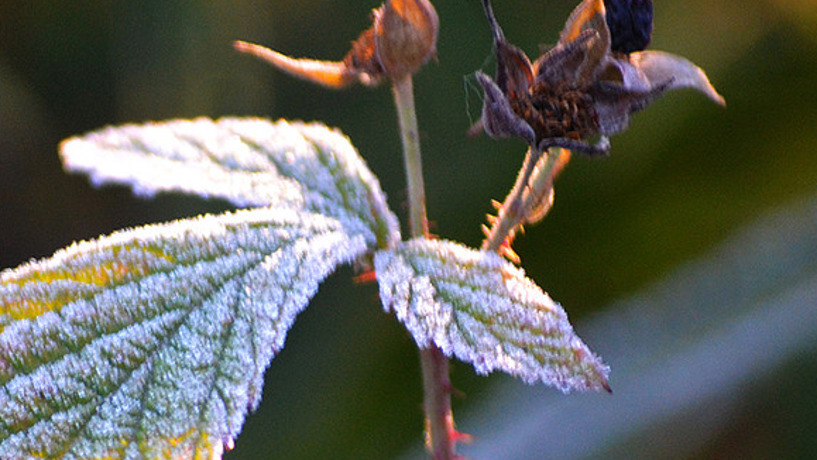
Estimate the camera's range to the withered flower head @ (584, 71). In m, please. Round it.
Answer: 0.13 metres.
